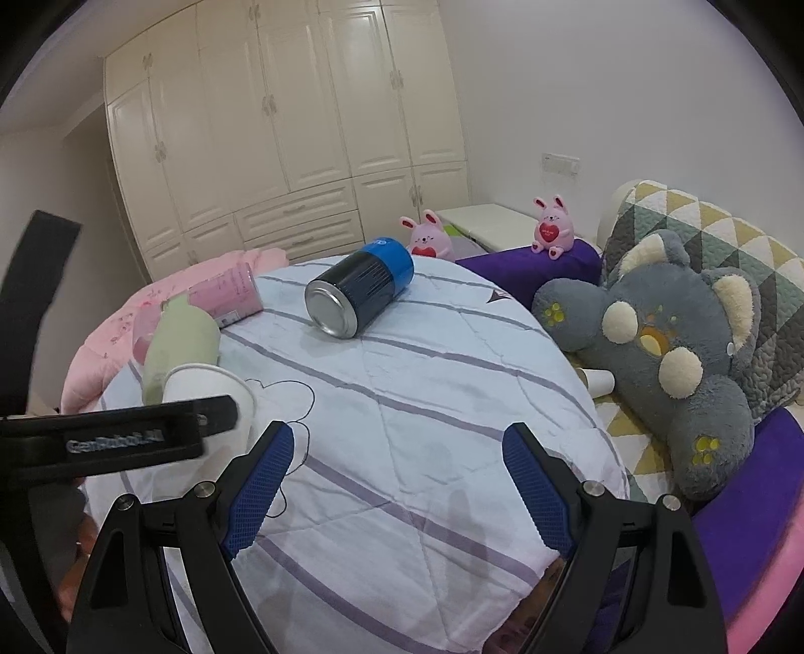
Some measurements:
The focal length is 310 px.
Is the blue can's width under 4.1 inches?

Yes.

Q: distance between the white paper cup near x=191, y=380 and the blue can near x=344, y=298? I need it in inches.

6

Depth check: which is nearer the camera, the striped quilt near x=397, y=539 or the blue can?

striped quilt

